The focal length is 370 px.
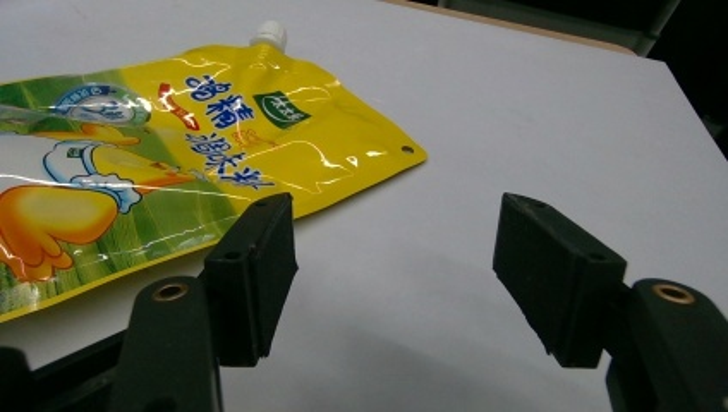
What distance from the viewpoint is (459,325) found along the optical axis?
0.129 meters

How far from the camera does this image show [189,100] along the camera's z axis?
19.9cm

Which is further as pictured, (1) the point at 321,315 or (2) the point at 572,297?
(1) the point at 321,315

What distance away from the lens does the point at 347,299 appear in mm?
132

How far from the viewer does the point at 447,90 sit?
0.248 meters

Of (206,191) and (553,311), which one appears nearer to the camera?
(553,311)

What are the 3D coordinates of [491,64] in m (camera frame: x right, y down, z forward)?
(0.098, -0.108, 0.284)

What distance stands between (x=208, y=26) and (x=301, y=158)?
18.4 cm

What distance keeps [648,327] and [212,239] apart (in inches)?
4.89

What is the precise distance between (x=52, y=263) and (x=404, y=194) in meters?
0.130

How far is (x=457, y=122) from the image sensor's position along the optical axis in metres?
0.221

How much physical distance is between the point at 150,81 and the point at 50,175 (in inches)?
4.03

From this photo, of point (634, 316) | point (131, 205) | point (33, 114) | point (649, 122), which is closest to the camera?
point (634, 316)

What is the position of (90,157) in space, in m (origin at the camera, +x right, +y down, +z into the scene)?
(-0.095, -0.017, 0.128)

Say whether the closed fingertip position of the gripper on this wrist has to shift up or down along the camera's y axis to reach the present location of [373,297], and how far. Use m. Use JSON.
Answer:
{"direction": "down", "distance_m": 0.026}

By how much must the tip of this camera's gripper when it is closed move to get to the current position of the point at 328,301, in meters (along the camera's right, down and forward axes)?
(-0.021, 0.027, 0.018)

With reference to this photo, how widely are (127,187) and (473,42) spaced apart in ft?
0.939

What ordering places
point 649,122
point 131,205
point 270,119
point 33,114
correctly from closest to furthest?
1. point 131,205
2. point 33,114
3. point 270,119
4. point 649,122

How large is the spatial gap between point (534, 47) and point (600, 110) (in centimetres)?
10.2

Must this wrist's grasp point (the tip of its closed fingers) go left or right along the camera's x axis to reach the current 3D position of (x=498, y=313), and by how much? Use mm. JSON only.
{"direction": "right", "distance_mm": 40}

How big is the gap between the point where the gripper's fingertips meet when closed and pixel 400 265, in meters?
0.037

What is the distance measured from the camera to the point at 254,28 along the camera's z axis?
291 mm

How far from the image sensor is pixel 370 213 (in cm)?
16.2

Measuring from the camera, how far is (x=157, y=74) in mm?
205

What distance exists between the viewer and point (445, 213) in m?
0.166

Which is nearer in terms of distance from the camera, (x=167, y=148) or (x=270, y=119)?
(x=167, y=148)

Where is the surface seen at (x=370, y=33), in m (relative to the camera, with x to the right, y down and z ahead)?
(0.005, -0.142, 0.306)
